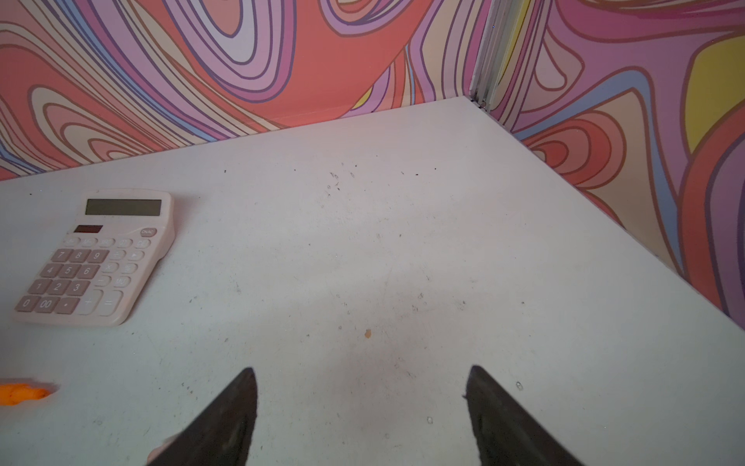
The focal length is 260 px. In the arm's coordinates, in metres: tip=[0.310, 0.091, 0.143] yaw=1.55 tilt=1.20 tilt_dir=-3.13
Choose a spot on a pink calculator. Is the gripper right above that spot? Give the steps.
Pink calculator: pixel (96, 258)
Where the gripper would land: (367, 432)
Gap right in the image ≈ -0.287 m
Gap up in the image ≈ 0.145 m
Image right, in the arm's axes = (cos(yaw), sin(yaw)) = (cos(1.55), sin(1.55)) = (0.021, 1.000)
Image up, in the arm's axes = (-sin(yaw), cos(yaw)) = (-1.000, 0.021)
Move = gap right × image right + gap up × image up = -0.287 × (0.021, 1.000) + 0.145 × (-1.000, 0.021) = (-0.151, -0.284) m
Goal = tip + move = (0.310, 0.091) + (-0.151, -0.284) = (0.159, -0.193) m
Length of the move = √((-0.151)² + (-0.284)²) = 0.322 m
Lined up (within 0.02 m)? 0.322 ≥ 0.02, so no
